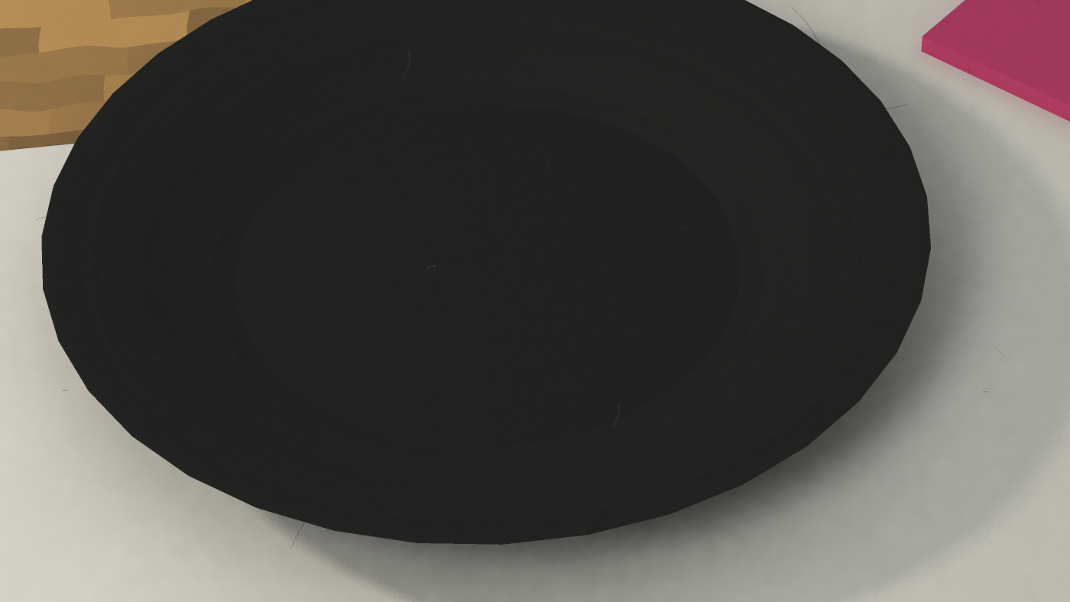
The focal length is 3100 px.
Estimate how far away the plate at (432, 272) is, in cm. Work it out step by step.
Real span ≈ 26.4 cm
Edges: (43, 272), (925, 272)
Span in the image = 925 − 43 = 882 px
Depth = focal length × real span ÷ span in the image = 3100 × 26.4 ÷ 882 = 92.8 cm
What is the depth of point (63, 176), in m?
0.962
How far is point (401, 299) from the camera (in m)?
0.949
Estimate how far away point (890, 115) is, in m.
1.014
